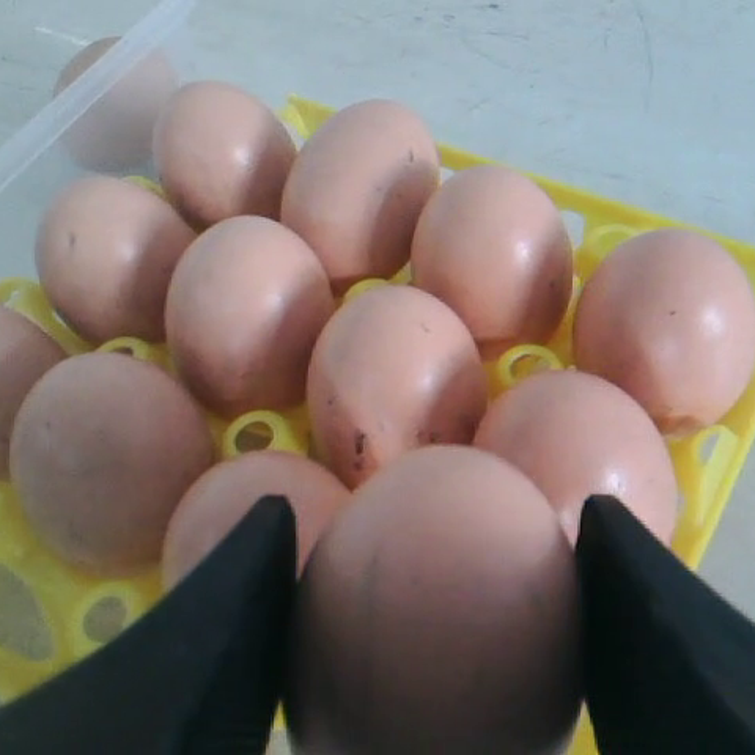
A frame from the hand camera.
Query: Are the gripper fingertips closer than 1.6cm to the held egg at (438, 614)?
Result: no
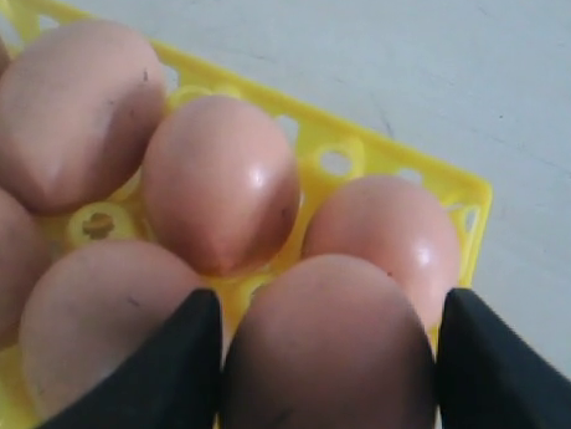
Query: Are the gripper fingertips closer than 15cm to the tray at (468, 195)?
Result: yes
